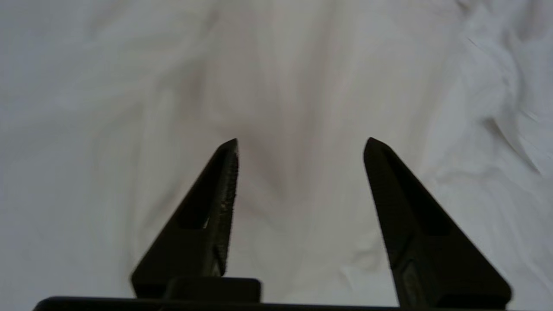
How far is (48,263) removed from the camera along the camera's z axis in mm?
234

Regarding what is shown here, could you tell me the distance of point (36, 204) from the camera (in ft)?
0.758

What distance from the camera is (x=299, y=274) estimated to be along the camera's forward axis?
12.27 inches

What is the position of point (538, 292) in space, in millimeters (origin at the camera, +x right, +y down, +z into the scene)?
(458, 232, 490)

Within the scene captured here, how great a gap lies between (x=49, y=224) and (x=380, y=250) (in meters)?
0.352

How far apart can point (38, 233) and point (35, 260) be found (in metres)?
0.022

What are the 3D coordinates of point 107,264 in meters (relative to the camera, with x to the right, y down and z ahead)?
(-0.150, 0.093, 0.248)

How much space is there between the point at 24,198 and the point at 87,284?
89 mm

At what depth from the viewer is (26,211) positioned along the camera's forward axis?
0.230 m

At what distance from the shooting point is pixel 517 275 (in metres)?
0.479

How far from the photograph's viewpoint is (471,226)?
45.0 cm

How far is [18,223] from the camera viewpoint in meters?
0.229

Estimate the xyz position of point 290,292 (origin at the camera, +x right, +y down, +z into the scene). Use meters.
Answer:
(0.014, 0.145, 0.307)

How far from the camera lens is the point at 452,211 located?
1.426 feet

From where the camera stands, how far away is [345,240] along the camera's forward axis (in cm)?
34.1
